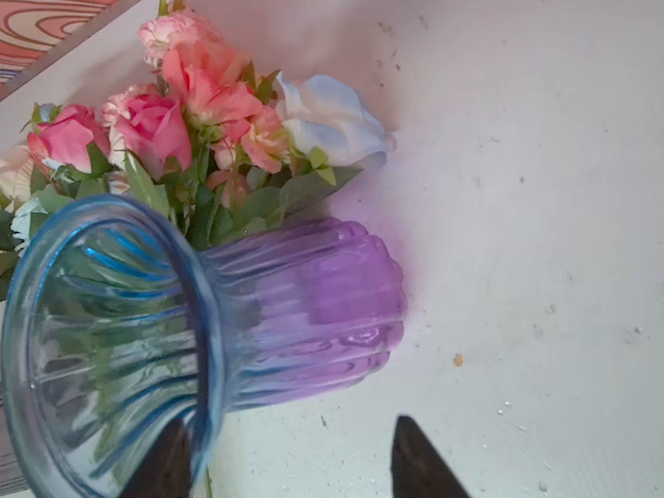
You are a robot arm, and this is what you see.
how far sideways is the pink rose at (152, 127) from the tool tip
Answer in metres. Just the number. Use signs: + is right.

-0.083

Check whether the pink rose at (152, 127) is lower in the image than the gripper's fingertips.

no

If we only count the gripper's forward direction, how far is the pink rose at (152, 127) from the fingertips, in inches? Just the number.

8.7

